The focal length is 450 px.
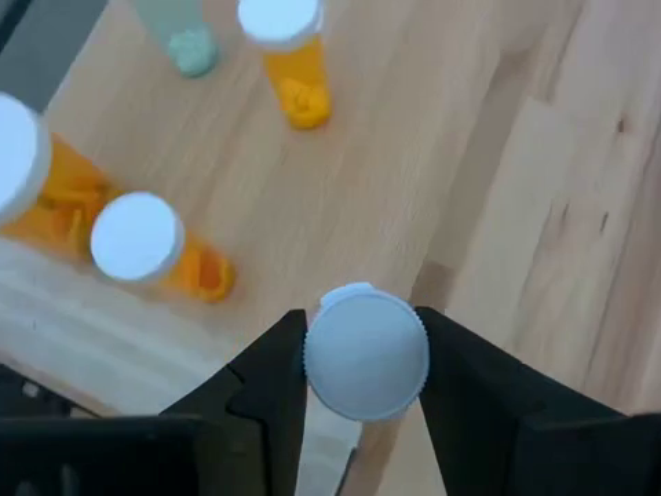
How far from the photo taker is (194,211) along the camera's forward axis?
7.70 inches

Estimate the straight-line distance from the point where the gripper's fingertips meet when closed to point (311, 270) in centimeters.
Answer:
7.6

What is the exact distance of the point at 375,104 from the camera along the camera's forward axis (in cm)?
20.1

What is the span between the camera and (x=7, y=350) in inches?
7.26

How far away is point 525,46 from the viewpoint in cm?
36.5

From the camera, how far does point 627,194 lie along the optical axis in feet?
1.069

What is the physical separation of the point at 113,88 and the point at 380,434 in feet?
0.865

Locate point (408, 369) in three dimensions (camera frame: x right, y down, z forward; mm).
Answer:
(15, 24, 88)

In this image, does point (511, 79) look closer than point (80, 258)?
No

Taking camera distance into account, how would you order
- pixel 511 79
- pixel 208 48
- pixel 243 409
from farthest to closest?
pixel 511 79 > pixel 208 48 > pixel 243 409

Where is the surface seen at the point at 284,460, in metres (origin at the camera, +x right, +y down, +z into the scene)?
(-0.008, 0.036, 0.074)

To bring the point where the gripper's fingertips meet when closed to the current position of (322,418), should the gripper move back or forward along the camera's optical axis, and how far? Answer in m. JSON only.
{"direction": "forward", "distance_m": 0.057}

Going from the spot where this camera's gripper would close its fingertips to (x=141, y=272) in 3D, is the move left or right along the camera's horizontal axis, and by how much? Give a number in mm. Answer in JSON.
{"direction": "left", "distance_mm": 60}

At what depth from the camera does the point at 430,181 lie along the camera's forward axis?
18.9 centimetres

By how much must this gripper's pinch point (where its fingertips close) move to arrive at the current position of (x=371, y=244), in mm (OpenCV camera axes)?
(10, -22, 74)

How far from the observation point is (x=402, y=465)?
29.6 centimetres

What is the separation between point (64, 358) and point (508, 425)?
0.183 metres

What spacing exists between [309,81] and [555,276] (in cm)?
23.7

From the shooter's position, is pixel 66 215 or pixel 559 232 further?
pixel 559 232

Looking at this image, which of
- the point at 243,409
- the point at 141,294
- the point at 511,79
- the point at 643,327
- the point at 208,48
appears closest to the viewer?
the point at 243,409

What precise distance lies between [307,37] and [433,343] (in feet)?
0.359

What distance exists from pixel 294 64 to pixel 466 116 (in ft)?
0.266

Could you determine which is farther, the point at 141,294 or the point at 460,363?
the point at 141,294

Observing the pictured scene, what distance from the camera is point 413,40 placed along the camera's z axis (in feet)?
0.678

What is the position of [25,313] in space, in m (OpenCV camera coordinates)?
(-0.133, 0.028, 0.188)

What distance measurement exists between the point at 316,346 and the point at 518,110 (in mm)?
328

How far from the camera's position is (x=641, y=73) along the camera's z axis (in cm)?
34.8
